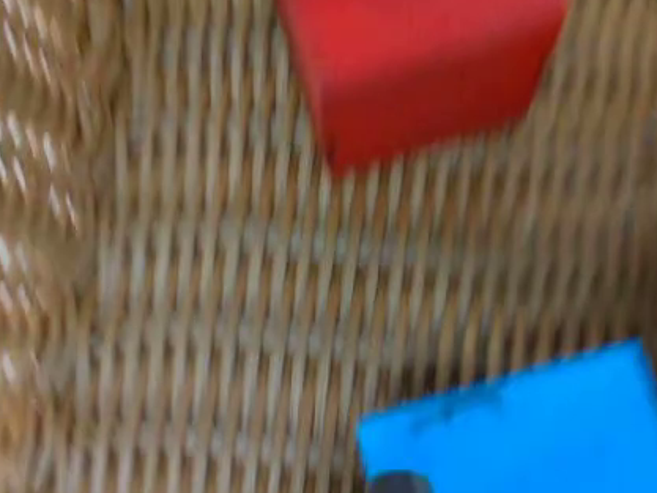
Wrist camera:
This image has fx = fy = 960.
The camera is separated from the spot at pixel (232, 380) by 21.9 centimeters.
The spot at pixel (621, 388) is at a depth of 16.3 centimeters.
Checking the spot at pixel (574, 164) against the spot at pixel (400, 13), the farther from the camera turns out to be the spot at pixel (574, 164).
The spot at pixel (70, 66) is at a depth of 22.6 centimeters.
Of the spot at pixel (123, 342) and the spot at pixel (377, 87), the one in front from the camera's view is the spot at pixel (377, 87).
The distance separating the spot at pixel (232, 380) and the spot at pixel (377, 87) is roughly 7.6 centimeters.
